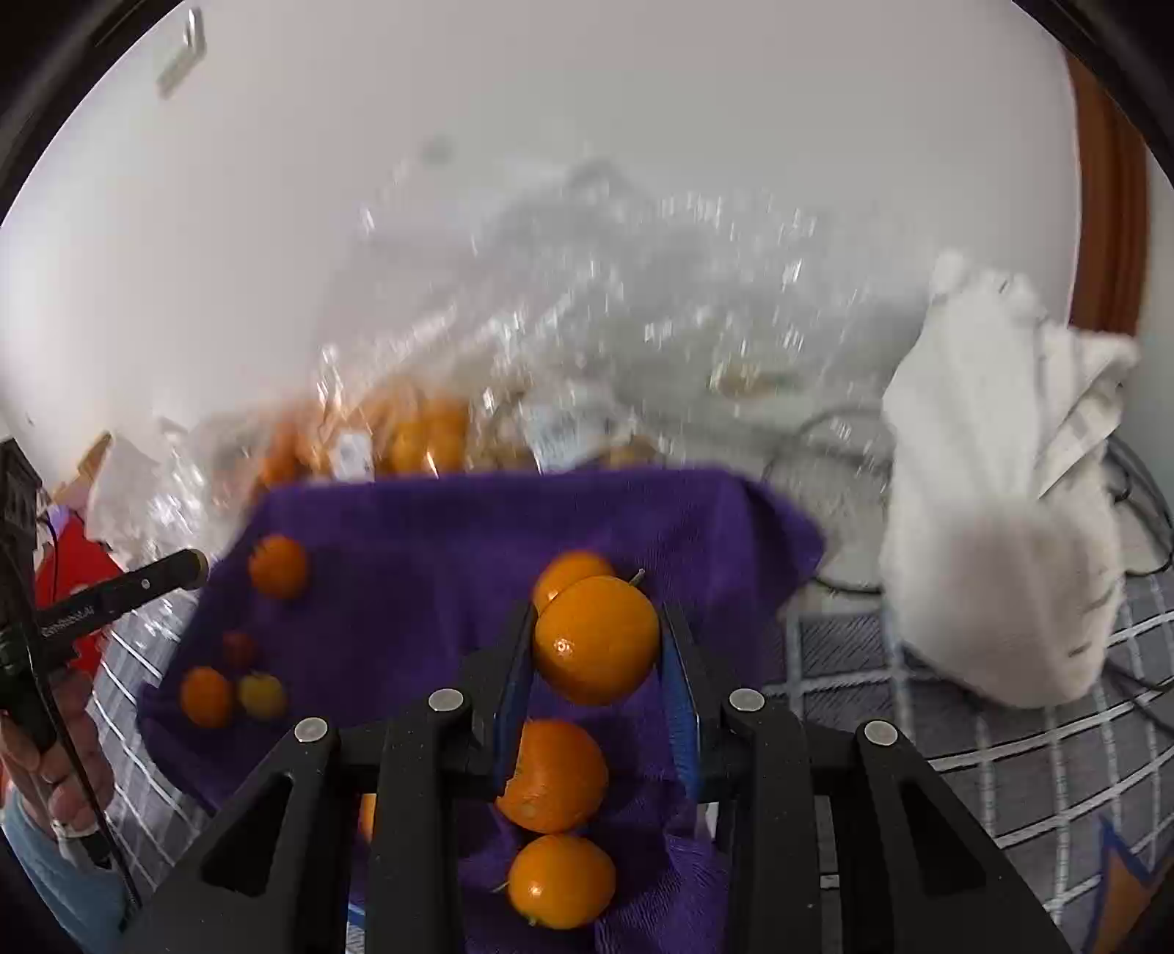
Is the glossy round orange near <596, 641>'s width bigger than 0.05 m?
No.

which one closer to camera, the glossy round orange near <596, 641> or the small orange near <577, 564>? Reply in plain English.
Out of the glossy round orange near <596, 641> and the small orange near <577, 564>, closest to the camera is the glossy round orange.

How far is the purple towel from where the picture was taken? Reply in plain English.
Seen from the camera, the purple towel lies at a depth of 0.236 m.

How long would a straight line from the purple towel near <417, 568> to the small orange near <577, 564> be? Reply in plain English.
In the real scene, the purple towel near <417, 568> and the small orange near <577, 564> are separated by 0.107 m, point to point.

